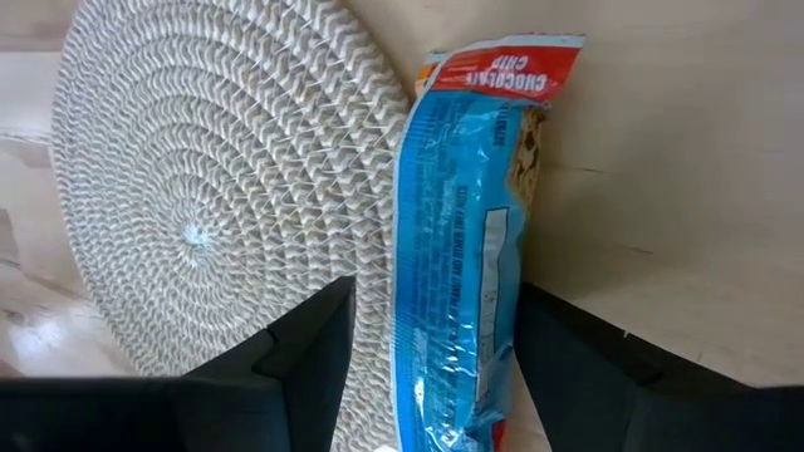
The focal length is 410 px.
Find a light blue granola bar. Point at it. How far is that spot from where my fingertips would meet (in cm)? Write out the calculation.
Where the fingertips would meet: at (442, 300), depth ~ 11.0 cm
Light blue granola bar: at (464, 251), depth ~ 8.2 cm
Ahead = object depth - fingertip depth = 8.2 - 11.0 = -2.8 cm
Right of the fingertips ~ 0.2 cm
Down from the fingertips ~ -1.5 cm
Distance = sqrt(ahead**2 + right**2 + down**2) = sqrt((-2.8)**2 + 0.2**2 + (-1.5)**2) = 3.2 cm
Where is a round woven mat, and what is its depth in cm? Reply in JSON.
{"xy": [201, 188], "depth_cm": 15.2}
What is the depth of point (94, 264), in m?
0.213
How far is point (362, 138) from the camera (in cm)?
11.5
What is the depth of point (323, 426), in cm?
7.5
